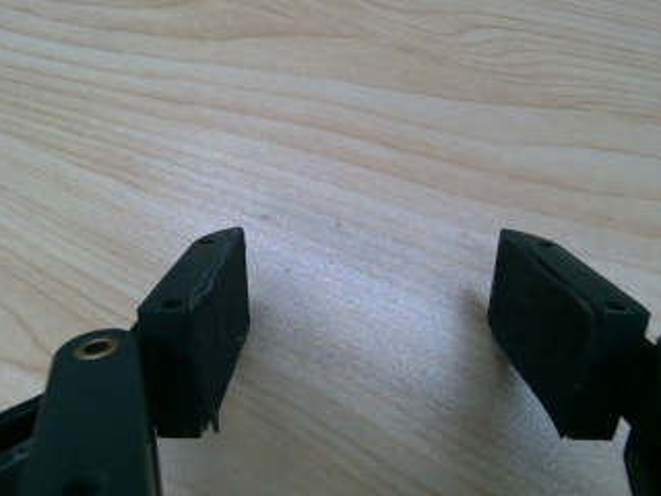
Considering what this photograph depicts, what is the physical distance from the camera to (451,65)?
0.150m

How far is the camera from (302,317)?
10.7cm

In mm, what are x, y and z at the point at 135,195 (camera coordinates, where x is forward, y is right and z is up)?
(124, -54, 15)

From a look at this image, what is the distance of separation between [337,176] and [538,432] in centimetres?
8.0

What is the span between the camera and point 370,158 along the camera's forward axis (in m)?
0.130

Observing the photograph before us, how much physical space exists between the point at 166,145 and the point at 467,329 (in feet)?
0.324

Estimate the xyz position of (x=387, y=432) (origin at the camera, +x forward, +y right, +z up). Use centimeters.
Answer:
(9.4, 1.2, -3.9)

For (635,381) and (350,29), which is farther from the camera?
(350,29)

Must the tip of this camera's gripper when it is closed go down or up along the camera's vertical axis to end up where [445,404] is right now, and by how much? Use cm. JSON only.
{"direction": "down", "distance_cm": 2.7}

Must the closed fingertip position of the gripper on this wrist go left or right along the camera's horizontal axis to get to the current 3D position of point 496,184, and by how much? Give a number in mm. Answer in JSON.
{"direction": "right", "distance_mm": 37}

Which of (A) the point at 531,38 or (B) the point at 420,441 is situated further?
(A) the point at 531,38

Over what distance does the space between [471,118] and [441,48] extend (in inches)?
1.33

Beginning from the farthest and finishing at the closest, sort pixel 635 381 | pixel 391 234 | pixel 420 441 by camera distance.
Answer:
pixel 391 234 → pixel 420 441 → pixel 635 381

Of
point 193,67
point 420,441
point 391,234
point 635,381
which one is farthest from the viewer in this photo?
point 193,67

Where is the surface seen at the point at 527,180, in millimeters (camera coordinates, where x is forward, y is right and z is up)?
(126, 56, 19)

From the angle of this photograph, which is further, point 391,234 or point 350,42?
point 350,42

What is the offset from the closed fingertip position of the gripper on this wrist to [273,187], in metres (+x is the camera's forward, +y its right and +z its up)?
(0.013, -0.025, 0.023)

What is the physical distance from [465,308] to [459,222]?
2.5 centimetres

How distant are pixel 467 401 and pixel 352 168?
0.069m

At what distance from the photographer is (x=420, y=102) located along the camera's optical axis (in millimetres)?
142

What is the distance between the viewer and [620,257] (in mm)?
114

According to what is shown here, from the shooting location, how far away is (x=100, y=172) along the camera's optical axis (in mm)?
128

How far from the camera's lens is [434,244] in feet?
0.382

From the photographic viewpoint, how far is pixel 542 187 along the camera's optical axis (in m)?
0.125

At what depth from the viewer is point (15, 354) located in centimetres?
10.3

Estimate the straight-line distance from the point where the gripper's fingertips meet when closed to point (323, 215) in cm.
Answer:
2.1

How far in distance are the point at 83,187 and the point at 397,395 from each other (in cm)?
10.1
